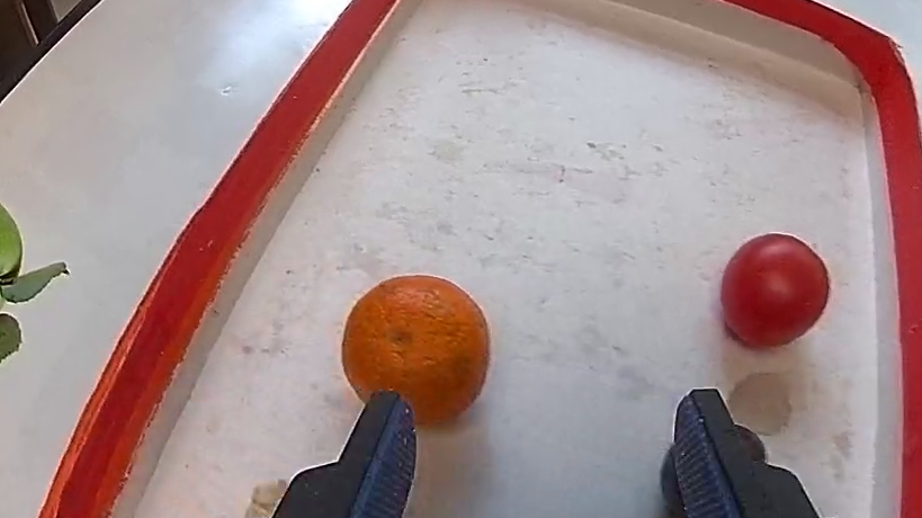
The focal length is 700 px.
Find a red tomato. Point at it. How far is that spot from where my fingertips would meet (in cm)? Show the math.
Where the fingertips would meet: at (540, 409), depth: about 13.1 cm
Red tomato: at (772, 287), depth: about 18.5 cm
Ahead = object depth - fingertip depth = 18.5 - 13.1 = 5.4 cm
Right of the fingertips: about 6.4 cm
Down from the fingertips: about -1.9 cm
Straight-line distance = sqrt(ahead^2 + right^2 + down^2) = sqrt(5.4^2 + 6.4^2 + (-1.9)^2) = 8.6 cm
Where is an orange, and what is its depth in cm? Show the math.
Position in the image: (415, 349)
Edges: (349, 313), (486, 379)
Span in pixels = sqrt((486 - 349)^2 + (379 - 313)^2) = 152 px
Physical span: about 3.6 cm
Distance = focal length * physical span / span in pixels = 700 * 3.6 / 152 = 16.6 cm
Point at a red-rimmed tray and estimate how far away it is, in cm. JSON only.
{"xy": [913, 212], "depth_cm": 21.7}
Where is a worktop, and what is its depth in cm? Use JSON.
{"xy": [106, 122], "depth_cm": 20.3}
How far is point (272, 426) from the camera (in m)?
0.165
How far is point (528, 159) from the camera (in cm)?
22.9
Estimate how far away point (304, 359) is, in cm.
17.7
